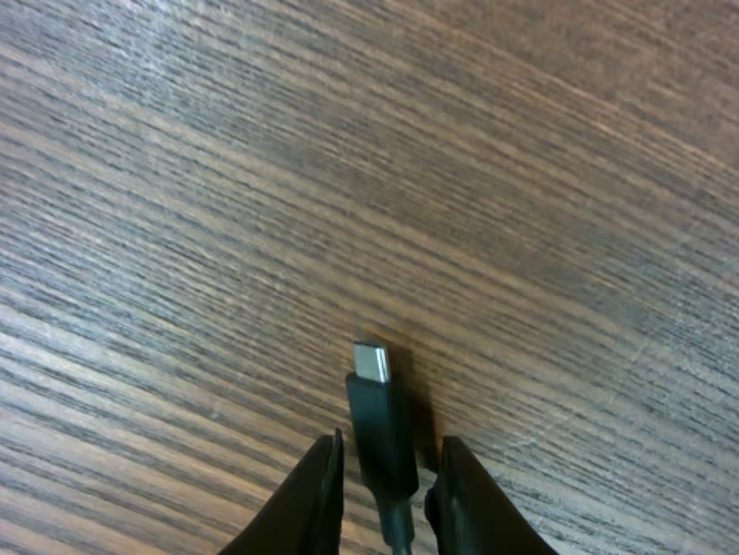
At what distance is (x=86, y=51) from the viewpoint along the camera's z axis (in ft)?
0.298

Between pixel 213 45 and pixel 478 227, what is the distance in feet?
0.187

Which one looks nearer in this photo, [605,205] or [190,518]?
[605,205]

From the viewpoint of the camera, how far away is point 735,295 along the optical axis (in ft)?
0.290

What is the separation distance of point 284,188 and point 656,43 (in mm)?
69

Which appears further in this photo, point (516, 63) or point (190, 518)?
point (190, 518)

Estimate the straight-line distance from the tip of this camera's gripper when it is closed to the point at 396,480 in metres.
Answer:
0.004

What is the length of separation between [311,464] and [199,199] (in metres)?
0.052

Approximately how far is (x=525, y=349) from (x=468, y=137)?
4.1cm

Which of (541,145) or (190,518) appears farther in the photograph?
(190,518)

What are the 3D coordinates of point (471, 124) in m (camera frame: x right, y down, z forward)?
(0.018, -0.027, 0.087)

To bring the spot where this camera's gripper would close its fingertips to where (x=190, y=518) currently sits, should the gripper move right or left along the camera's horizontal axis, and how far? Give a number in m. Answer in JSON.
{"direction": "left", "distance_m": 0.042}

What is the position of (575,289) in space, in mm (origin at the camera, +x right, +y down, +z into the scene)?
(38, 2, 91)

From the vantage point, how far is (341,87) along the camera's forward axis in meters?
0.088

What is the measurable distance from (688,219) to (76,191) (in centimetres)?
11.3

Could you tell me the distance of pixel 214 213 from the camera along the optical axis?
95 mm

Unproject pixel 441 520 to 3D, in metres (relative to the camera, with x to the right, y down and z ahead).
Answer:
(0.013, 0.044, 0.089)

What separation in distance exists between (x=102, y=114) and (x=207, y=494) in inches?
3.07

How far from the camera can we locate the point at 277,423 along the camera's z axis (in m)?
0.102

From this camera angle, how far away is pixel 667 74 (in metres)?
0.082

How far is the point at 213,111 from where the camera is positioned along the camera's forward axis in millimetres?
91

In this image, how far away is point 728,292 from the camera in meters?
0.089

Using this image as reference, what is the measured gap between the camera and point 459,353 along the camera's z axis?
95 mm

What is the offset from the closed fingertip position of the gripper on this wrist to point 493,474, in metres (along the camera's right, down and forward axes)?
(0.021, 0.005, 0.005)
